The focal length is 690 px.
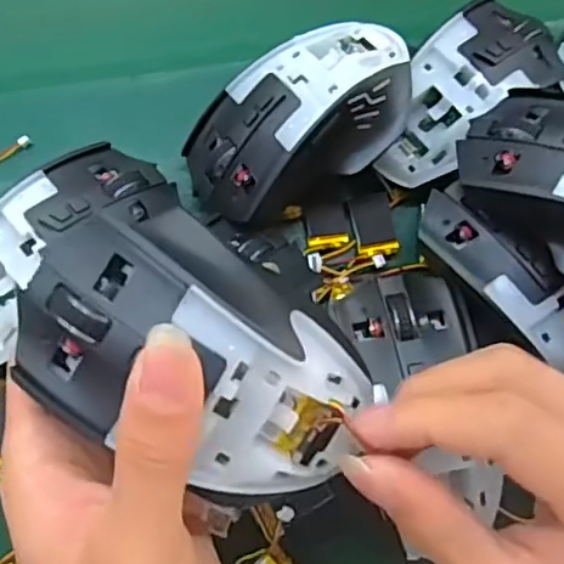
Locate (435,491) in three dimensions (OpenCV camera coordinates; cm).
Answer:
(4.5, 6.1, 21.2)

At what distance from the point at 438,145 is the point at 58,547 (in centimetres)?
23.8

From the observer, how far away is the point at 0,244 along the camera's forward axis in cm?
28.8

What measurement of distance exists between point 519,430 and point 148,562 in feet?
0.341

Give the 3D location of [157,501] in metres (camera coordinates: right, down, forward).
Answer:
(-0.033, 0.057, 0.186)

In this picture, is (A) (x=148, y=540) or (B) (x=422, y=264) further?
(B) (x=422, y=264)

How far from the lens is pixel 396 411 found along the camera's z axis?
0.209m

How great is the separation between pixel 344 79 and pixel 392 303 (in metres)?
0.099

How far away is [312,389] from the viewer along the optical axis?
0.703 ft

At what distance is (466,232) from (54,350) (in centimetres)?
19.2

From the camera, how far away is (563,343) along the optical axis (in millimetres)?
306

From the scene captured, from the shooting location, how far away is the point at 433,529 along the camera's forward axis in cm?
21.2

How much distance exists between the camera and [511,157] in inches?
11.50

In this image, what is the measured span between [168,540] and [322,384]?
0.063 meters

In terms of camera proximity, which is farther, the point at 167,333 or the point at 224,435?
the point at 224,435

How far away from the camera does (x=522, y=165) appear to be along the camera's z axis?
288mm

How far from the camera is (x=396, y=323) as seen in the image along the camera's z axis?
0.294 m

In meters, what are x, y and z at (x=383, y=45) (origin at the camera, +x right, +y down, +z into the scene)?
(0.047, -0.111, 0.320)

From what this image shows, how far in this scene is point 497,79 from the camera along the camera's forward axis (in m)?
0.323

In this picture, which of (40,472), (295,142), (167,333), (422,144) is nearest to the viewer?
(167,333)

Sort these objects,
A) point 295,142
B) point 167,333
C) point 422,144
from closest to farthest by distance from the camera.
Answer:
point 167,333
point 295,142
point 422,144

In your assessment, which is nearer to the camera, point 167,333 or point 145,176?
point 167,333

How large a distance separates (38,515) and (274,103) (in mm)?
187
